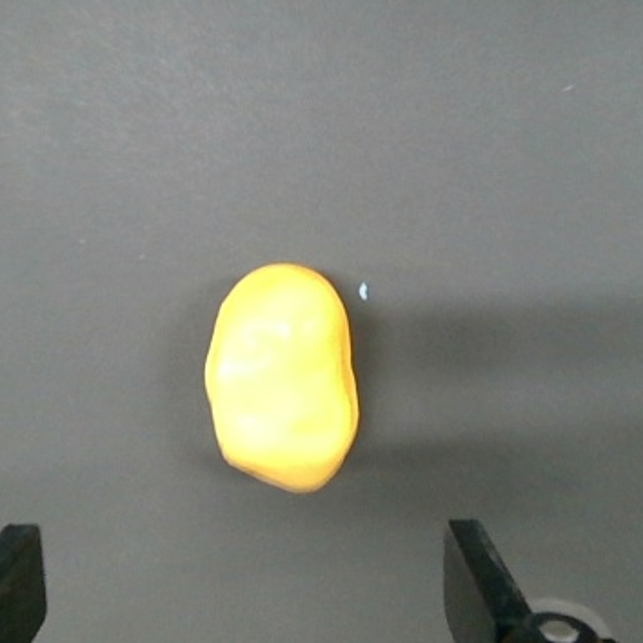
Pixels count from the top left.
In real life, the potato at 280,376 is about 9.2 centimeters long.
Edge to edge, the potato at 280,376 spans 6.0 centimeters.
